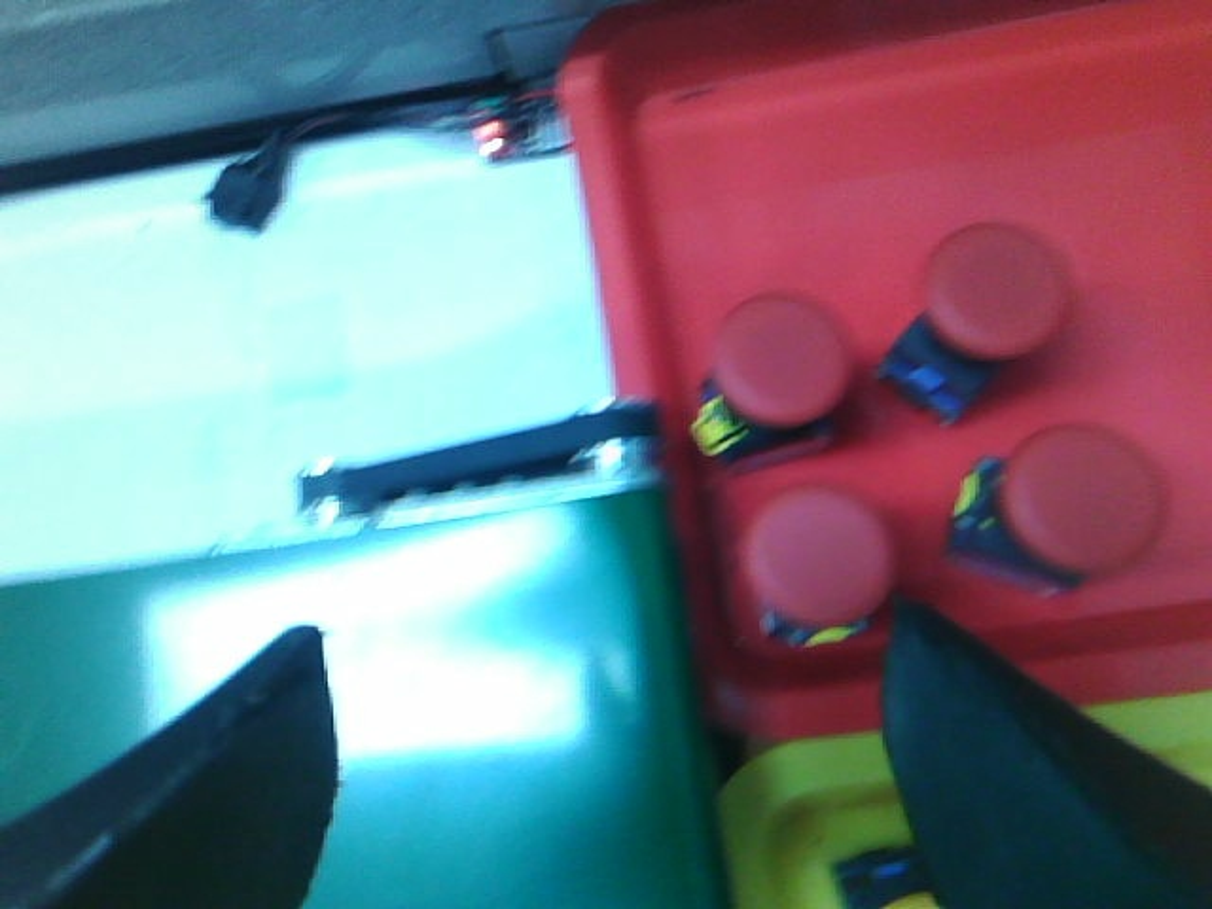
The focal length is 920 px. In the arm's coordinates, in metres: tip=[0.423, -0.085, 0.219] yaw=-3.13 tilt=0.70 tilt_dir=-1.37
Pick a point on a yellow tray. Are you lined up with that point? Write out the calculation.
Yellow tray: at (815, 803)
Spot straight below the gripper: (694, 717)
Gap right in the picture ≈ 0.030 m
Gap up in the picture ≈ -0.023 m
Picture right, in the arm's axes = (cos(yaw), sin(yaw)) = (cos(-3.13), sin(-3.13)) = (-1.000, -0.012)
Picture up, in the arm's axes = (-sin(yaw), cos(yaw)) = (0.012, -1.000)
Move = gap right × picture right + gap up × picture up = 0.030 × (-1.000, -0.012) + (-0.023) × (0.012, -1.000) = (-0.030, 0.023) m
New position = tip + move = (0.423, -0.085) + (-0.030, 0.023) = (0.393, -0.062) m
Length of the move = √((-0.030)² + 0.023²) = 0.038 m
Lined up (within 0.02 m)? 0.038 ≥ 0.02, so no
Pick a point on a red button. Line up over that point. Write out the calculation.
Red button: at (784, 364)
Spot straight below the gripper: (694, 717)
Gap right in the picture ≈ 0.030 m
Gap up in the picture ≈ 0.089 m
Picture right, in the arm's axes = (cos(yaw), sin(yaw)) = (cos(-3.13), sin(-3.13)) = (-1.000, -0.012)
Picture up, in the arm's axes = (-sin(yaw), cos(yaw)) = (0.012, -1.000)
Move = gap right × picture right + gap up × picture up = 0.030 × (-1.000, -0.012) + 0.089 × (0.012, -1.000) = (-0.029, -0.089) m
New position = tip + move = (0.423, -0.085) + (-0.029, -0.089) = (0.394, -0.174) m
Length of the move = √((-0.029)² + (-0.089)²) = 0.094 m
Lined up to begin with (within 0.02 m)? 0.094 ≥ 0.02, so no
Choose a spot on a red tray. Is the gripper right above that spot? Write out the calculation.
Red tray: at (771, 142)
Spot straight below the gripper: (694, 717)
Gap right in the picture ≈ 0.036 m
Gap up in the picture ≈ 0.209 m
Picture right, in the arm's axes = (cos(yaw), sin(yaw)) = (cos(-3.13), sin(-3.13)) = (-1.000, -0.012)
Picture up, in the arm's axes = (-sin(yaw), cos(yaw)) = (0.012, -1.000)
Move = gap right × picture right + gap up × picture up = 0.036 × (-1.000, -0.012) + 0.209 × (0.012, -1.000) = (-0.033, -0.209) m
New position = tip + move = (0.423, -0.085) + (-0.033, -0.209) = (0.390, -0.294) m
Length of the move = √((-0.033)² + (-0.209)²) = 0.212 m
Lined up (within 0.02 m)? 0.212 ≥ 0.02, so no
